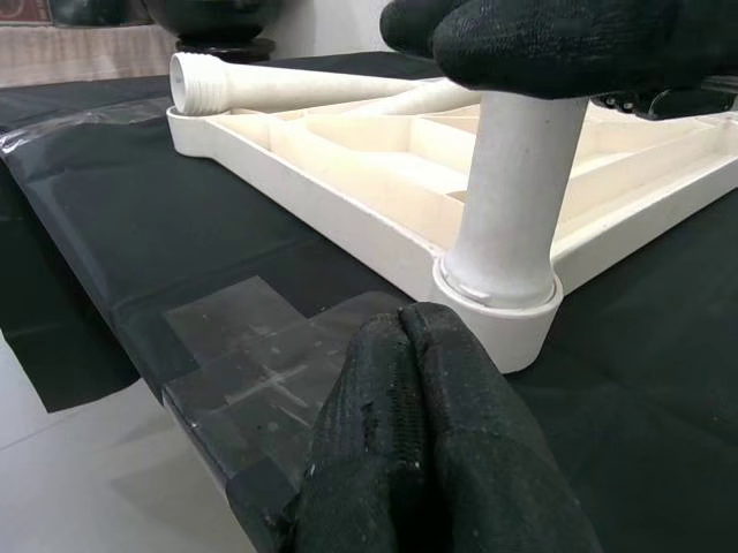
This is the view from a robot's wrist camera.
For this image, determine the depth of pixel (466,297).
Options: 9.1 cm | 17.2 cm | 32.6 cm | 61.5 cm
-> 17.2 cm
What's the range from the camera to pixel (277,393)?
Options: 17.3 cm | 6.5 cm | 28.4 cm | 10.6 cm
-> 17.3 cm
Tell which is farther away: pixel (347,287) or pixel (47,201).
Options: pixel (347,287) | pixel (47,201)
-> pixel (47,201)
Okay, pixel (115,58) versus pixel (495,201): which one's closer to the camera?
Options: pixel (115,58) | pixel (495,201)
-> pixel (495,201)
